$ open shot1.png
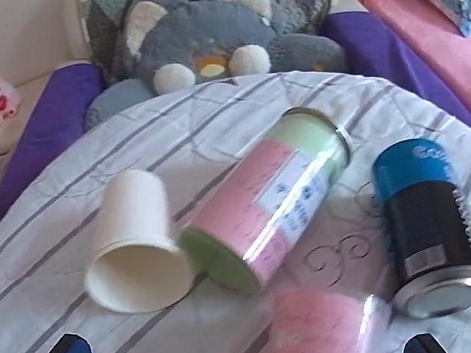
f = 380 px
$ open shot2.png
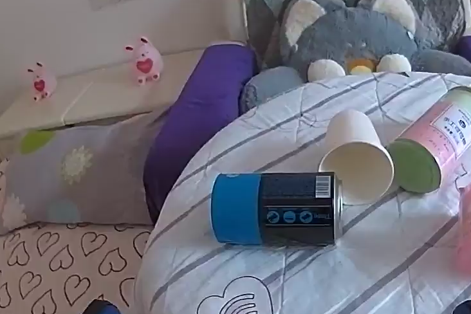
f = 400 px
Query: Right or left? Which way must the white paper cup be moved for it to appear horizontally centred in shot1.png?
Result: right
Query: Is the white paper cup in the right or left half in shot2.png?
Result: right
